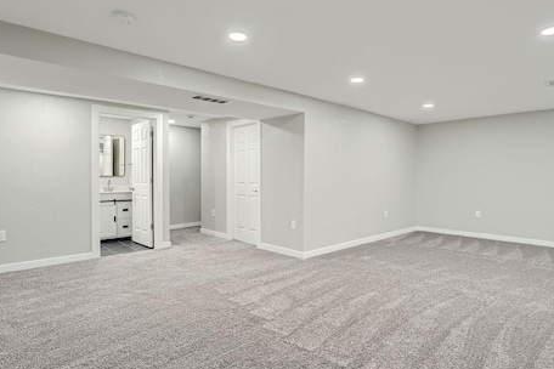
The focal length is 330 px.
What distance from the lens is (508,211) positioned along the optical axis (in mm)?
5798

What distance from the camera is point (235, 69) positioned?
3572 millimetres

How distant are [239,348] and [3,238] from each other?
3.57 m

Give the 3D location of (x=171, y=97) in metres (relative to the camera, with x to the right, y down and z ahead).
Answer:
(-1.19, -1.00, 3.90)

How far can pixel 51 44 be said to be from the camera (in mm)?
2781

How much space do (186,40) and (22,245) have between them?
343 centimetres

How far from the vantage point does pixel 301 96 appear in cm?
470

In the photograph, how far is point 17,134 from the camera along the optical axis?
4.32 metres

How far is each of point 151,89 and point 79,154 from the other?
1.93 metres

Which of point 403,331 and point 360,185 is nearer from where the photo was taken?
point 403,331

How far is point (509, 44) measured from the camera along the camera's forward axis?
270 centimetres

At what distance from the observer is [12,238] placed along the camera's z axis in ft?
14.1

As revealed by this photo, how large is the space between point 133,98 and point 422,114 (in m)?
4.79

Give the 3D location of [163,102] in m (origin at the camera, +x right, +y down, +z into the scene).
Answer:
(-1.38, -1.01, 4.18)

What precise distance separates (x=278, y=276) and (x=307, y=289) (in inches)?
22.6

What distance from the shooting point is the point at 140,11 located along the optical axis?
2.38 m

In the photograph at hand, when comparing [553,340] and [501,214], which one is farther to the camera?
[501,214]

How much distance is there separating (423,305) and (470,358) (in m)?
0.89

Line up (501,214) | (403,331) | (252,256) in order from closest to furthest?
(403,331)
(252,256)
(501,214)

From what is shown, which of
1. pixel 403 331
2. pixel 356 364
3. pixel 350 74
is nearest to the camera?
pixel 356 364

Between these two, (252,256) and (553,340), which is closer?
(553,340)

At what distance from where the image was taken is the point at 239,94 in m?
3.98

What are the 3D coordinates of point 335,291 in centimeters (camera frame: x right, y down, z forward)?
(63, 111, 340)
